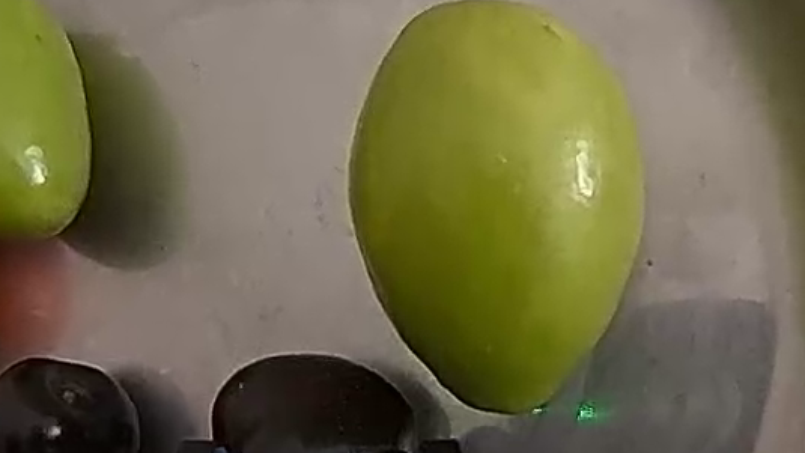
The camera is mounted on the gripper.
| est. distance the small dark fruit at (315, 431) to the green mango at (500, 185) (inches) | 1.6 |
| true width of the green mango at (500, 185) (inches) | 1.5 |
| the small dark fruit at (315, 431) camera distance (inches) | 4.8 |
